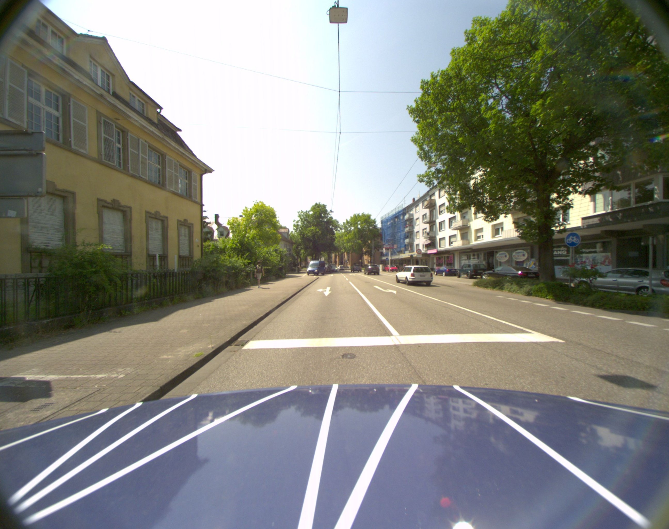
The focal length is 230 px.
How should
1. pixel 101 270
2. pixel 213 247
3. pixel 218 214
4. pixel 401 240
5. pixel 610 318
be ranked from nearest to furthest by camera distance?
pixel 101 270
pixel 610 318
pixel 213 247
pixel 218 214
pixel 401 240

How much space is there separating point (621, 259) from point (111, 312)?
24.9 m

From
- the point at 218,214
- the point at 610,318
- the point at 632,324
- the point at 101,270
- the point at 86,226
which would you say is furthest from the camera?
the point at 218,214

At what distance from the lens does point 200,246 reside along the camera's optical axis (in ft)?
56.3

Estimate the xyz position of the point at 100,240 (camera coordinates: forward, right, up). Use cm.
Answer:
(1016, -1018, 114)

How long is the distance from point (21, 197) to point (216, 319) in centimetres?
460

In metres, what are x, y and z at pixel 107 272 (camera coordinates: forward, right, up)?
(6.41, -6.22, -0.15)

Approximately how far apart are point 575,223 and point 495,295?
10.2 m

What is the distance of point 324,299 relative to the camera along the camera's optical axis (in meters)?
11.5

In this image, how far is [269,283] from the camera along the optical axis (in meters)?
20.4

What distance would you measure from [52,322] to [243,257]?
14.4 meters

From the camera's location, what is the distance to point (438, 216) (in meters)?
41.5

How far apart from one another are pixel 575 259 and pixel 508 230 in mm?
7816

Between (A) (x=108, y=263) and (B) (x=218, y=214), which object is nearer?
(A) (x=108, y=263)

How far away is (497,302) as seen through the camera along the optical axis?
1064 centimetres

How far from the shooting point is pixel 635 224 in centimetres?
1178

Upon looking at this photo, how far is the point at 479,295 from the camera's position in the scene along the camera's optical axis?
43.5 ft

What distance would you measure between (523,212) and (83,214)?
65.0ft

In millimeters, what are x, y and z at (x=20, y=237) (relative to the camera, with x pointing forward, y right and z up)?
(7632, -10240, 956)

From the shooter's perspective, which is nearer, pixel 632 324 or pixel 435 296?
pixel 632 324

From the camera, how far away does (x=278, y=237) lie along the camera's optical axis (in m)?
38.2

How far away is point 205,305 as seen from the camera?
9.49 m

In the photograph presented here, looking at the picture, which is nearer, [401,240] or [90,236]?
[90,236]
